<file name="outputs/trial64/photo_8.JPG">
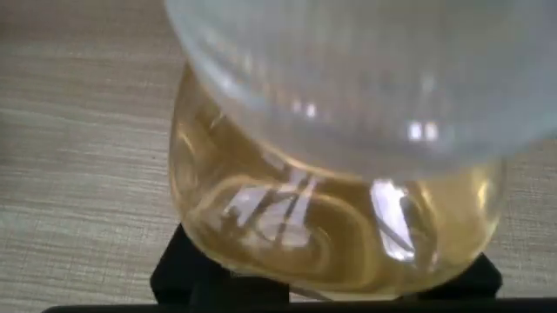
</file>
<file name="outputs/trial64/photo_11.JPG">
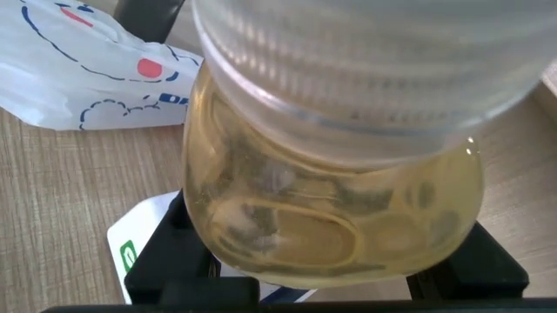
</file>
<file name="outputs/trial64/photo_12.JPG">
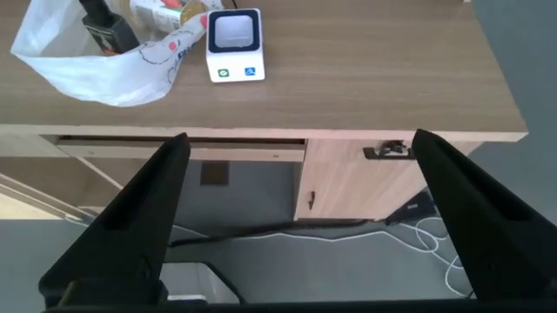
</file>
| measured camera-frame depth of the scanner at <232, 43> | 463mm. |
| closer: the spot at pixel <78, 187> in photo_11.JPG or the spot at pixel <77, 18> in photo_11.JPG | The spot at pixel <77, 18> in photo_11.JPG. |
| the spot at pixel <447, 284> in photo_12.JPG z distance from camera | 1004mm. |
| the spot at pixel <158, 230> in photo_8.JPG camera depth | 182mm. |
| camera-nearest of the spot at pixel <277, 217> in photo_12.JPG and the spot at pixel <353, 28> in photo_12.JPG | The spot at pixel <353, 28> in photo_12.JPG. |
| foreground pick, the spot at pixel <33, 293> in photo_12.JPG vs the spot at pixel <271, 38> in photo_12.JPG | The spot at pixel <271, 38> in photo_12.JPG. |
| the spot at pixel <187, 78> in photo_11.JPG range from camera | 180mm. |
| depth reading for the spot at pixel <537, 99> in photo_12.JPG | 1422mm. |
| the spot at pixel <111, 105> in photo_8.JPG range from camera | 219mm. |
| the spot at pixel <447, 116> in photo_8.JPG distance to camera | 200mm. |
